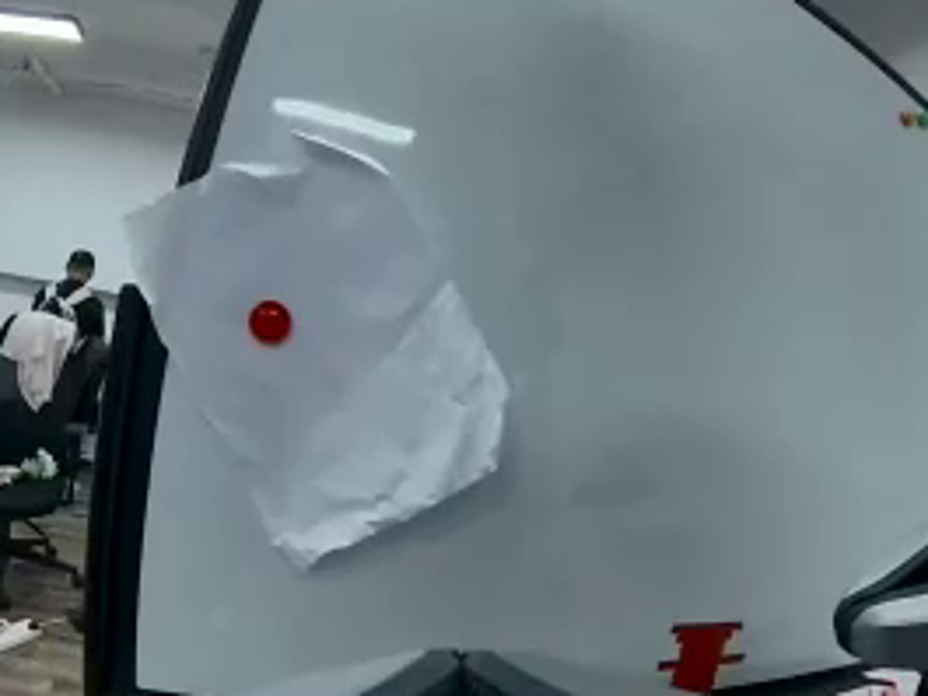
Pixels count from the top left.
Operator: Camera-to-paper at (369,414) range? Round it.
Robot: around 15 inches
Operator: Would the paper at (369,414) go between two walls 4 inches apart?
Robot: no
